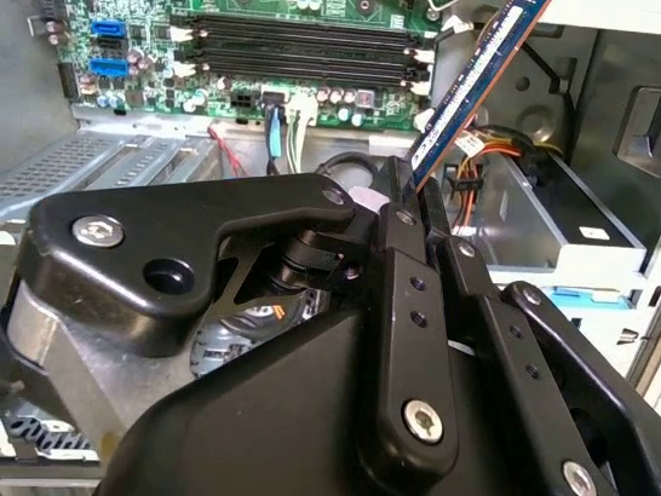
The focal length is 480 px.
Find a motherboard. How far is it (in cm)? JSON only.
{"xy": [224, 17], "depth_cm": 29.5}
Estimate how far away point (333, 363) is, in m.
0.07
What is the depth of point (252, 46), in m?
0.30
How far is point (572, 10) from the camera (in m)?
0.17
